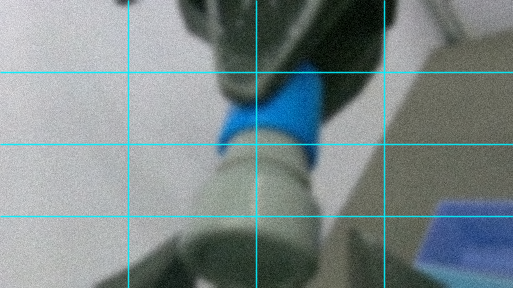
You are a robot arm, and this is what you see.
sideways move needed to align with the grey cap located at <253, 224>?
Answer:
left 4 mm
